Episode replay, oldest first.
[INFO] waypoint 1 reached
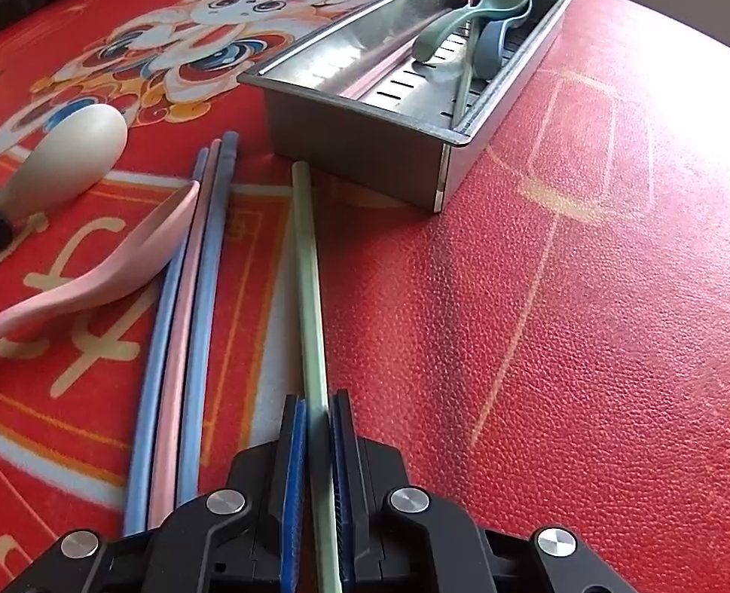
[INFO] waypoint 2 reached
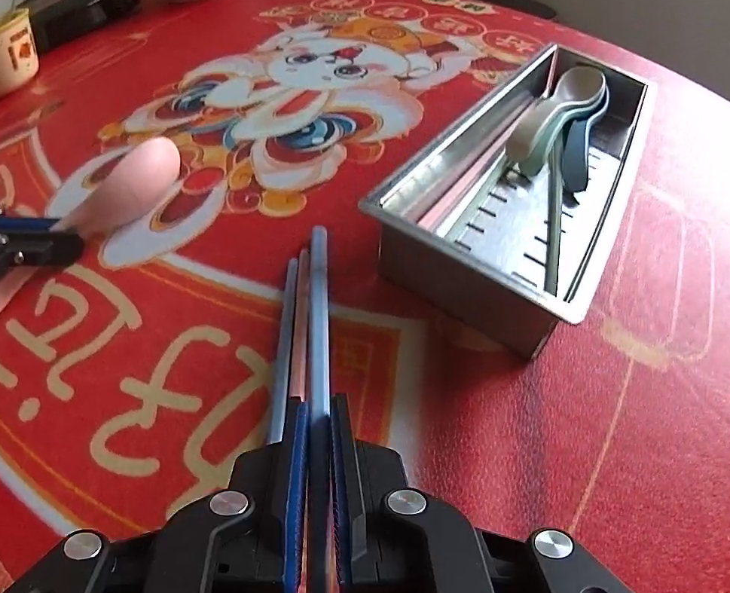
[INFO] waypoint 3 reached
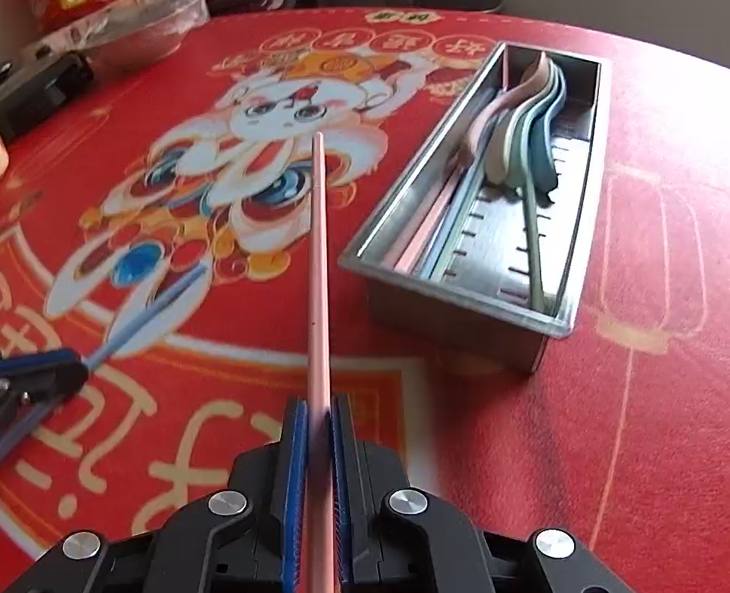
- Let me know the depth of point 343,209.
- approx. 10.9 inches
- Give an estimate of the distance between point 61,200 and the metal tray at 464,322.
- approx. 14.1 inches
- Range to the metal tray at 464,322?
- approx. 7.4 inches
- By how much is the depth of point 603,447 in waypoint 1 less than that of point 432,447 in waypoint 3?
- 2.1 inches
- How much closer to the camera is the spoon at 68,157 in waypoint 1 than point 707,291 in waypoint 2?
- 2.0 inches
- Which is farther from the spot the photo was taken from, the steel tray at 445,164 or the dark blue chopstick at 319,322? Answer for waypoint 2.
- the steel tray
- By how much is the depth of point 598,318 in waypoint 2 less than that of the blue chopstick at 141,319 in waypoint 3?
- 1.4 inches
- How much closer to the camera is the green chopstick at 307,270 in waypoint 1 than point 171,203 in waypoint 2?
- 3.4 inches
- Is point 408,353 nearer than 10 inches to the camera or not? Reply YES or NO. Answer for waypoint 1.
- YES
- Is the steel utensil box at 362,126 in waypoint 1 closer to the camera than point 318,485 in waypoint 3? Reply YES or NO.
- NO
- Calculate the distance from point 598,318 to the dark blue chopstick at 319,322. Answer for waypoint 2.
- approx. 5.3 inches
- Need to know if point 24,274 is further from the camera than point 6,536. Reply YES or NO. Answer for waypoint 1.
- YES
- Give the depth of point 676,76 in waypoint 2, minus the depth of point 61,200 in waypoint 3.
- 3.3 inches
